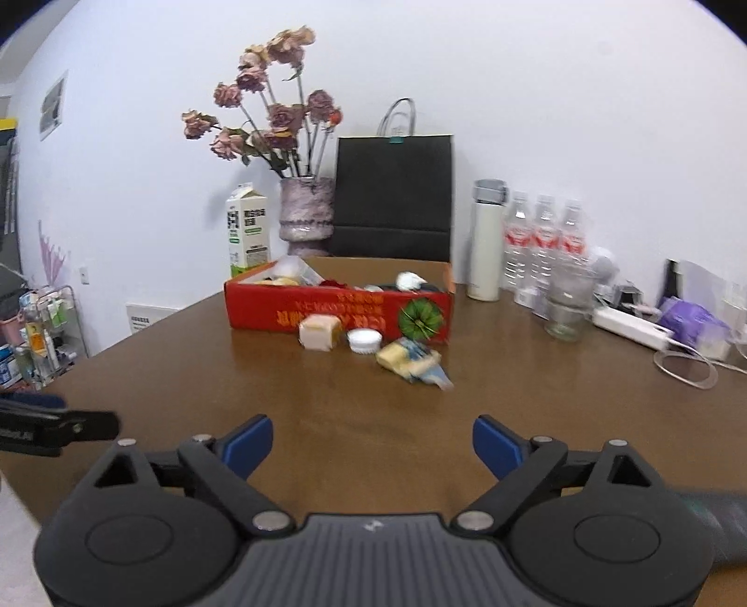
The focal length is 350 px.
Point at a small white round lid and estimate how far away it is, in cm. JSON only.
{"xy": [364, 340], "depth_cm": 42.7}
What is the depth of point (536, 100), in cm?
58.3
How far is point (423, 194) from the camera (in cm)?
64.2
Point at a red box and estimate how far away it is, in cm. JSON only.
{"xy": [339, 310], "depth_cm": 45.4}
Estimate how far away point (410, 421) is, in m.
0.30
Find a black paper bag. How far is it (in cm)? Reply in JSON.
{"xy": [395, 195], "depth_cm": 66.3}
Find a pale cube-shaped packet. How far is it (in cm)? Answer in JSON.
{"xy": [319, 332], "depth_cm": 42.6}
